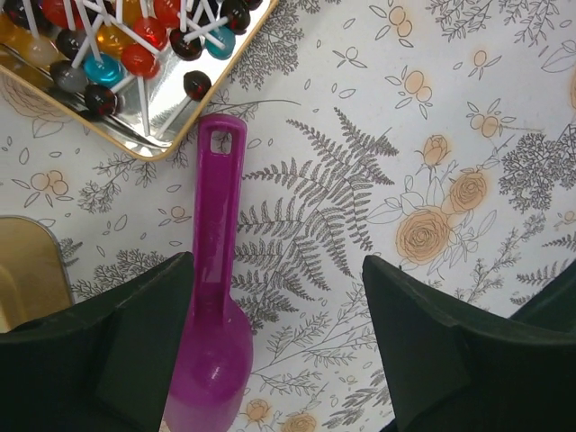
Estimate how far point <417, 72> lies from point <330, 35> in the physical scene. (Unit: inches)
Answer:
I get 2.2 inches.
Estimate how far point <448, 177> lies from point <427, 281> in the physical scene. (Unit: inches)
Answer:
I get 2.9 inches.
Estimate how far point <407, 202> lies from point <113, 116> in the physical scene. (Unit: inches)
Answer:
I get 7.1 inches.
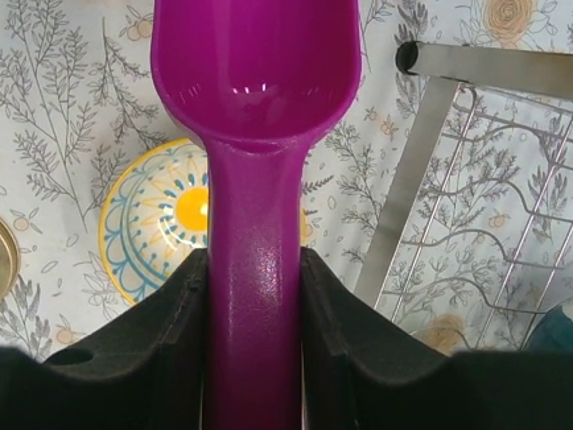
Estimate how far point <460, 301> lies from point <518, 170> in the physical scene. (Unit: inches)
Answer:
I get 4.6 inches.
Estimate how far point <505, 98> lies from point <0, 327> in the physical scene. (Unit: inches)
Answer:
I get 15.6 inches.
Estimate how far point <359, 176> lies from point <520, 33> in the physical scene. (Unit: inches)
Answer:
I get 6.1 inches.
